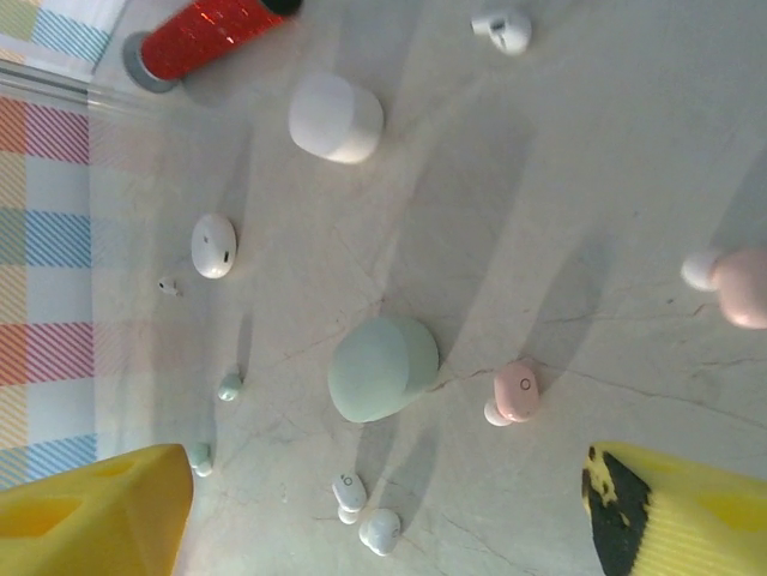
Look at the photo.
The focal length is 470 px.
- width of the closed white oval case in scene: 39 mm.
- the pink earbud grasp width: 16 mm.
- 3D distance between the closed white oval case at pixel column 334, row 117 and the pink earbud at pixel column 515, row 391: 153 mm.
- camera proximity the closed white oval case vs the pink earbud: The pink earbud.
